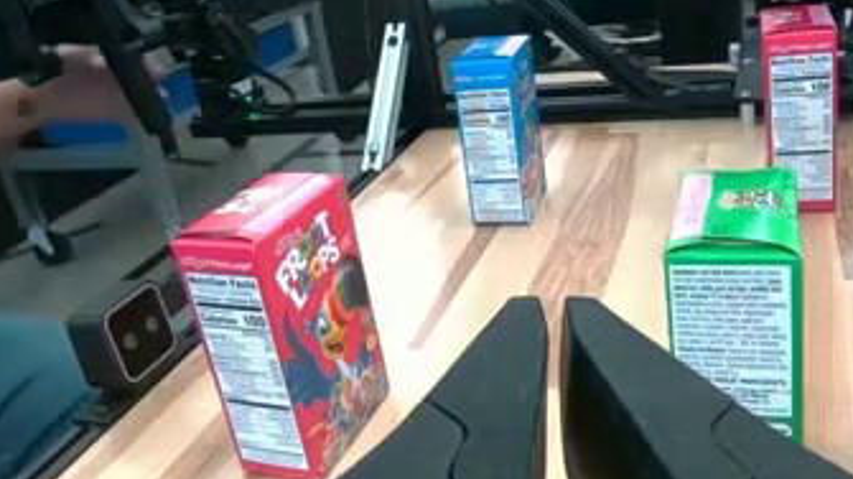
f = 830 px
Query: how far r the fingers from the red box at (271,266)
Result: Close to 23.9 centimeters.
Query: How far to the side of the end effector does the green box at (734,276) lie?
Result: Looks like 7.0 centimeters right.
Query: How far must I push the gripper forward so the fingertips line up with the green box at (734,276)?
Result: Roughly 13.6 centimeters.
